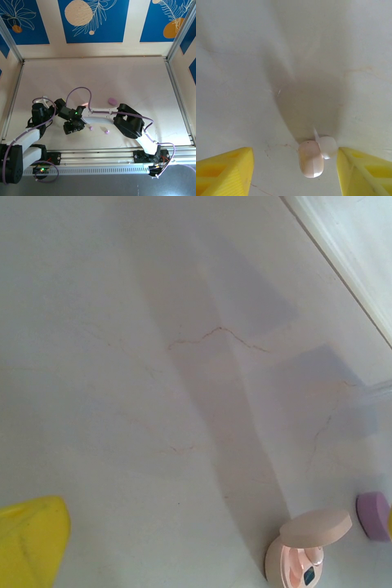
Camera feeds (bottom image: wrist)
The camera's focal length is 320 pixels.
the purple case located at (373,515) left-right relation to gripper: right
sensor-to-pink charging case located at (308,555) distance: 229 mm
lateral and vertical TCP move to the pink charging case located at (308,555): 59 mm right and 134 mm down
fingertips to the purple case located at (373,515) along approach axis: 184 mm
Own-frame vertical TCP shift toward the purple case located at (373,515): down
